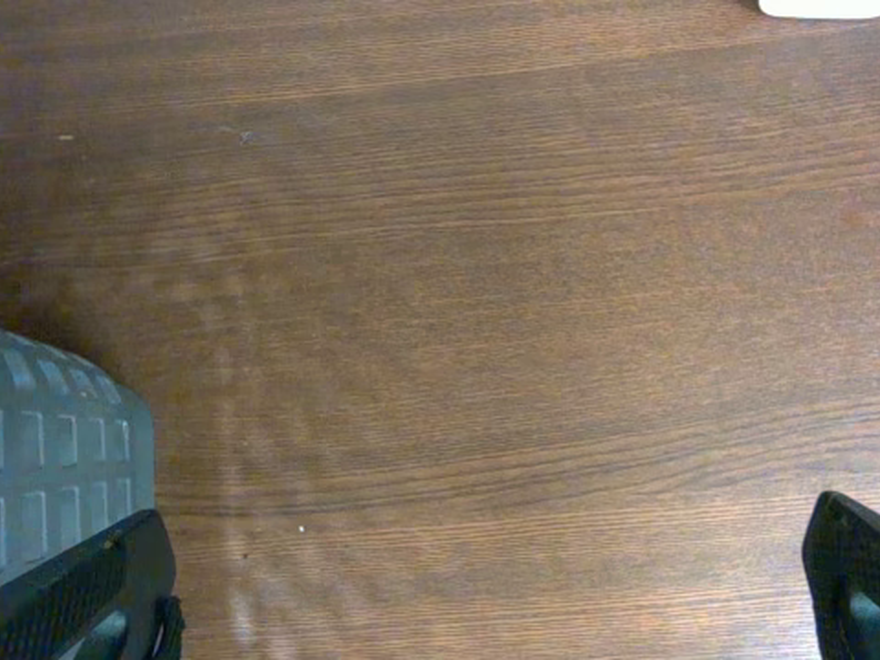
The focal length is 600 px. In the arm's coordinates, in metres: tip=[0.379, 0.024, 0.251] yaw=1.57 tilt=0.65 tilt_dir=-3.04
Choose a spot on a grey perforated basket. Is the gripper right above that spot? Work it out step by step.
Grey perforated basket: at (19, 433)
Going straight down, the gripper lands at: (506, 473)
Gap right in the image ≈ -0.195 m
Gap up in the image ≈ 0.018 m
Image right, in the arm's axes = (cos(yaw), sin(yaw)) = (cos(1.57), sin(1.57)) = (0.001, 1.000)
Image up, in the arm's axes = (-sin(yaw), cos(yaw)) = (-1.000, 0.001)
Move = gap right * image right + gap up * image up = -0.195 * (0.001, 1.000) + 0.018 * (-1.000, 0.001) = (-0.018, -0.195) m
New position = tip + move = (0.379, 0.024) + (-0.018, -0.195) = (0.361, -0.171) m
Distance to move = sqrt((-0.018)^2 + (-0.195)^2) = 0.196 m
Lined up (within 0.02 m)? 0.196 >= 0.02, so no
